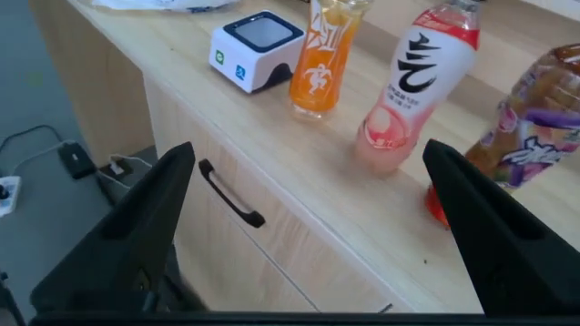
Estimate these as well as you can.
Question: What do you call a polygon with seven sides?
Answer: A heptagon

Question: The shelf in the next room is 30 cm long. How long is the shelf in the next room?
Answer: The shelf in the next room is 30 cm long.

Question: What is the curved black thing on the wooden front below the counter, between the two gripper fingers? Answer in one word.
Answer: Handle

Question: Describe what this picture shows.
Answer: A gripper's two dark fingers frame a light wooden counter holding several drinks and a small white device, with a drawer or cabinet front below and cables on the floor.

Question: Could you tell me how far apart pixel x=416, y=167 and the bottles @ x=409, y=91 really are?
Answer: 131 mm

